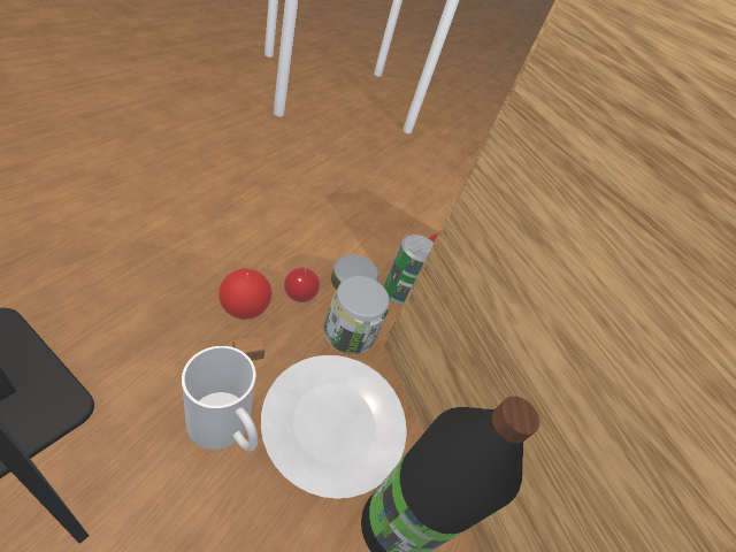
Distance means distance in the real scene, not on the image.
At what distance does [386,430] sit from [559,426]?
26.5cm

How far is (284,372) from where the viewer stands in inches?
24.40

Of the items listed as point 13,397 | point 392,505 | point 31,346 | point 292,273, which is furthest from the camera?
point 292,273

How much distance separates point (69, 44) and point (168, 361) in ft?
3.348

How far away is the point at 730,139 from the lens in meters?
0.260

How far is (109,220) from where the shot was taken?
0.747 m

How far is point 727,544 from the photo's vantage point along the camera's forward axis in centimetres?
28.6

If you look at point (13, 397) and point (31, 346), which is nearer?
point (13, 397)

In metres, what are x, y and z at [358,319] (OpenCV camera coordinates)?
(-0.014, 0.063, 0.622)

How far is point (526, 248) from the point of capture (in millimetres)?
414

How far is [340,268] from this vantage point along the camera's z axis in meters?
0.763

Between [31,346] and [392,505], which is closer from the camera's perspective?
[392,505]

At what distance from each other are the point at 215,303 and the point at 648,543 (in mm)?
607

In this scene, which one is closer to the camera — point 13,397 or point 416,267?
point 13,397

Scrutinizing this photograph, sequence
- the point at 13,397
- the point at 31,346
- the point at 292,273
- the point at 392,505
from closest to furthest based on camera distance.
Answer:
the point at 392,505
the point at 13,397
the point at 31,346
the point at 292,273

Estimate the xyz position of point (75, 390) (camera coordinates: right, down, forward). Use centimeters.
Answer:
(-36.6, 14.3, 53.3)

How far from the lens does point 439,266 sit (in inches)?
21.43

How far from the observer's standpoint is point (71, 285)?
642mm

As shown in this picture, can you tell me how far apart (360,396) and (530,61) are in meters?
0.477

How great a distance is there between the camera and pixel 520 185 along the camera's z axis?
0.411m

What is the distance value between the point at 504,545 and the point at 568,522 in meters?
0.122

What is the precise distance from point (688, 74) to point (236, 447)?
0.581 metres

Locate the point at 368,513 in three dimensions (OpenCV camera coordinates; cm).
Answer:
(0.1, 27.9, 50.1)
